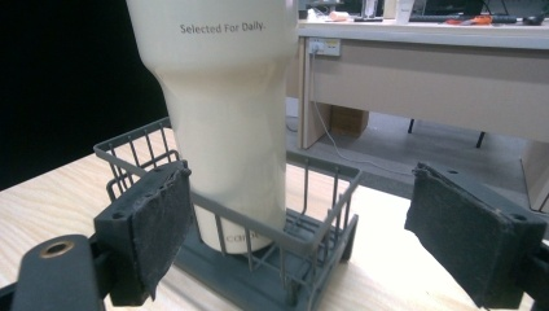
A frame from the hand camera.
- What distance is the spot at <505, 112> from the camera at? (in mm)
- approximately 1254 mm
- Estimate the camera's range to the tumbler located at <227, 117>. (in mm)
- approximately 164 mm
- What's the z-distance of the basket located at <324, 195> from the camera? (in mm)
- approximately 365 mm
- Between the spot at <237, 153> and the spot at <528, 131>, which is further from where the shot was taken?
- the spot at <528, 131>
